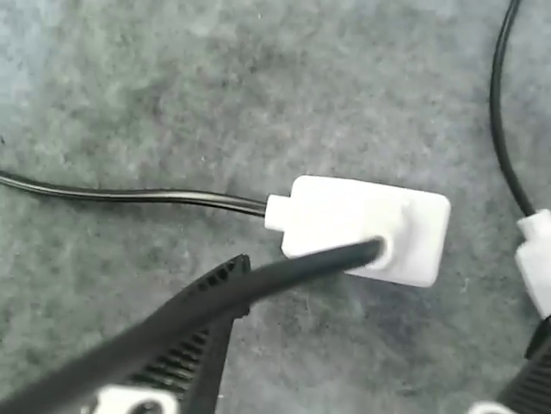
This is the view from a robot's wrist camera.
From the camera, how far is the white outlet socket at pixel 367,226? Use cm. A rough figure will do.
Approx. 12 centimetres.
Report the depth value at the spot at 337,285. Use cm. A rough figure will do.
Approx. 14 centimetres.
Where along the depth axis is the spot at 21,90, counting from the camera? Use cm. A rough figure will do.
Approx. 14 centimetres.
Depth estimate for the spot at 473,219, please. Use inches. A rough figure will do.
Approx. 6 inches.
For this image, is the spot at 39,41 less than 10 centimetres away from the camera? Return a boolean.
False
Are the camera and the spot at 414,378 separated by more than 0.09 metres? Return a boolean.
True
